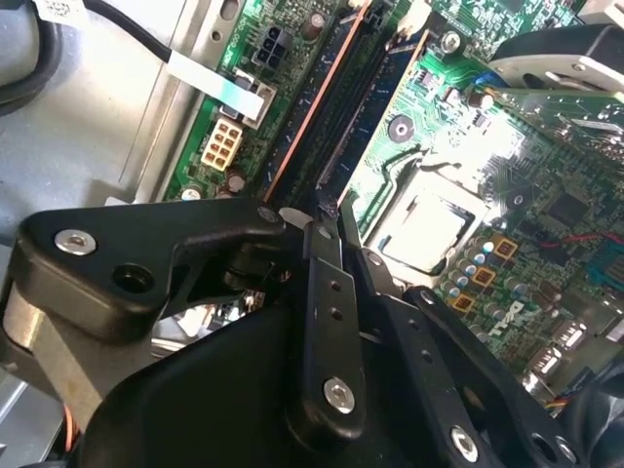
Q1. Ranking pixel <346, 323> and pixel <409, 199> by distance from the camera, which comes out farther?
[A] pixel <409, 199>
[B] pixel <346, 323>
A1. A

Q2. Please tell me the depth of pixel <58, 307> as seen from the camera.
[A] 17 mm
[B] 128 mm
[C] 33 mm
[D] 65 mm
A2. D

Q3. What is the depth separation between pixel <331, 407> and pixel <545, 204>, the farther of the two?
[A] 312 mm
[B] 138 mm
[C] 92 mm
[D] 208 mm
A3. B

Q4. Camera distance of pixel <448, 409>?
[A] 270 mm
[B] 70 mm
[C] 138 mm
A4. B

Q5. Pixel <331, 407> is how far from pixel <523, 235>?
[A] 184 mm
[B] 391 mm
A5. A

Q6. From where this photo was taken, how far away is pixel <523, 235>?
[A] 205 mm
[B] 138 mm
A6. A

